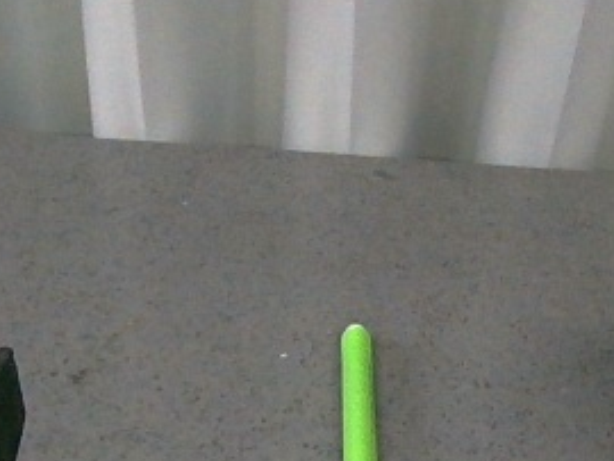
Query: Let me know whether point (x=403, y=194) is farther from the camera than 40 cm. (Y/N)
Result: Y
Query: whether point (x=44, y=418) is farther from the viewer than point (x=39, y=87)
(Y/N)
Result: N
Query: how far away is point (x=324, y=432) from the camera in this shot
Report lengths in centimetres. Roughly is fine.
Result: 44
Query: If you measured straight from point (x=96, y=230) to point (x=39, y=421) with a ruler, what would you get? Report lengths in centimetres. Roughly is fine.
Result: 17
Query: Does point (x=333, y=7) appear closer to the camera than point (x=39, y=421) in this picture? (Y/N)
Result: N
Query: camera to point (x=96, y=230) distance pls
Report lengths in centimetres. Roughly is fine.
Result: 57
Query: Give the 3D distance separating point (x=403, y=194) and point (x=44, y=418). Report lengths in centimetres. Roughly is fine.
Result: 30
